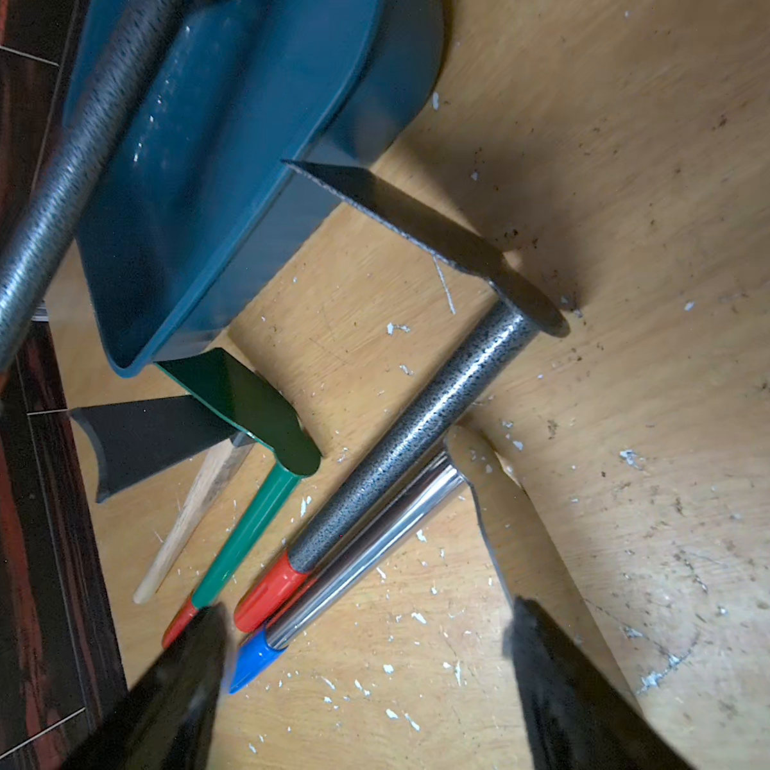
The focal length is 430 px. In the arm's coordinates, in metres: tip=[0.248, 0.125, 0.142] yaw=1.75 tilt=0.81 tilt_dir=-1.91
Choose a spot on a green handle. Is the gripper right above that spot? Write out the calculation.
Green handle: at (274, 493)
Spot straight below the gripper: (564, 479)
Error right in the image ≈ -0.189 m
Error up in the image ≈ -0.046 m
Image right, in the arm's axes = (cos(yaw), sin(yaw)) = (cos(1.75), sin(1.75)) = (-0.178, 0.984)
Image up, in the arm's axes = (-sin(yaw), cos(yaw)) = (-0.984, -0.178)
Move = error right * image right + error up * image up = -0.189 * (-0.178, 0.984) + (-0.046) * (-0.984, -0.178) = (0.079, -0.178) m
Goal = tip + move = (0.248, 0.125) + (0.079, -0.178) = (0.327, -0.053) m
Distance to move = sqrt(0.079^2 + (-0.178)^2) = 0.195 m
Lined up (within 0.02 m)? 0.195 >= 0.02, so no
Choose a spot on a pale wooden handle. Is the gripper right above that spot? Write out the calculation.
Pale wooden handle: at (222, 461)
Spot straight below the gripper: (564, 479)
Error right in the image ≈ -0.253 m
Error up in the image ≈ -0.035 m (measured parallel to the ground, though from here the point appears above the landing spot)
Image right, in the arm's axes = (cos(yaw), sin(yaw)) = (cos(1.75), sin(1.75)) = (-0.178, 0.984)
Image up, in the arm's axes = (-sin(yaw), cos(yaw)) = (-0.984, -0.178)
Move = error right * image right + error up * image up = -0.253 * (-0.178, 0.984) + (-0.035) * (-0.984, -0.178) = (0.079, -0.243) m
Goal = tip + move = (0.248, 0.125) + (0.079, -0.243) = (0.327, -0.118) m
Distance to move = sqrt(0.079^2 + (-0.243)^2) = 0.256 m
Lined up (within 0.02 m)? 0.256 >= 0.02, so no
